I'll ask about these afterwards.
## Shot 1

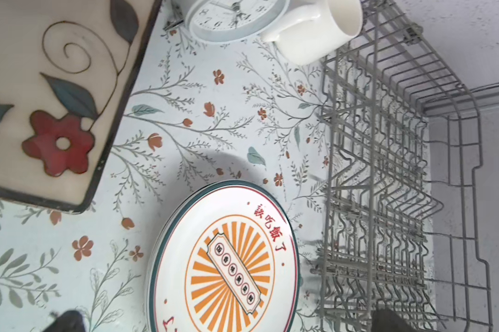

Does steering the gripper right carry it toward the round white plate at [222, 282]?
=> No
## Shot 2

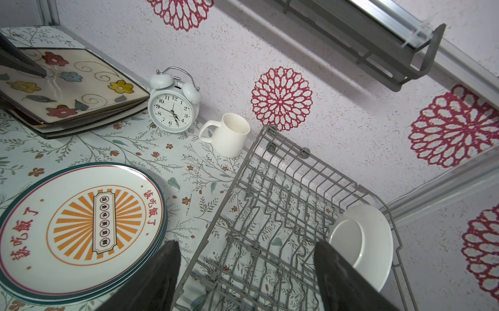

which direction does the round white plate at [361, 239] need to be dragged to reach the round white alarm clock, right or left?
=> left
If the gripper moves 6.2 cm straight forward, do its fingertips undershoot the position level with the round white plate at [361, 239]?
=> Yes
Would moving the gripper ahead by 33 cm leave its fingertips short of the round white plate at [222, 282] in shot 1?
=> No
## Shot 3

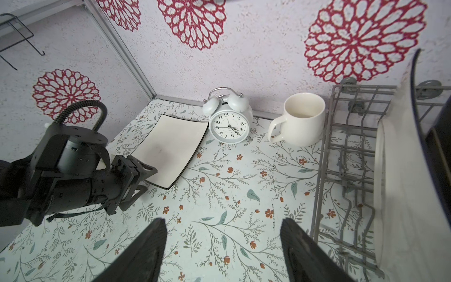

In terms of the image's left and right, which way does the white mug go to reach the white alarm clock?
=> left
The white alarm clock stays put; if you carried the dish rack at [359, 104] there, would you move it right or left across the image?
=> left
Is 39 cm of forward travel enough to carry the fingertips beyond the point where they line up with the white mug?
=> Yes
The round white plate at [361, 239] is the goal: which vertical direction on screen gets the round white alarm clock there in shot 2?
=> down
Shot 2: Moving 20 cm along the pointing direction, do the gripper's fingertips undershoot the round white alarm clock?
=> Yes
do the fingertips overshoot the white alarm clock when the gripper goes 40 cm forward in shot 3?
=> Yes
